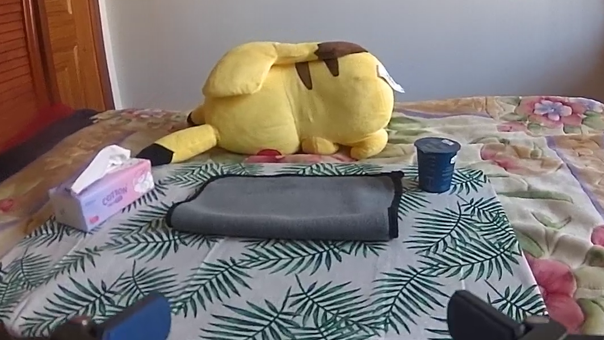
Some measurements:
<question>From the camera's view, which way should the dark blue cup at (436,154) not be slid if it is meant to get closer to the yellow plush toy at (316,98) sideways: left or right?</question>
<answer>right</answer>
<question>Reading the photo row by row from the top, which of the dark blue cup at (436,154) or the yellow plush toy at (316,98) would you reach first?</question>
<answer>the yellow plush toy</answer>
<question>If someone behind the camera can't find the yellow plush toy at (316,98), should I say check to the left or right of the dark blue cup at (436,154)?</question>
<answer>left</answer>
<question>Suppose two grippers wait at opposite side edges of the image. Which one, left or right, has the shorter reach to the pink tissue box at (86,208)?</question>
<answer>left</answer>
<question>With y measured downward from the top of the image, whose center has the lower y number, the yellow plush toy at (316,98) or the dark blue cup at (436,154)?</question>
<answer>the yellow plush toy</answer>
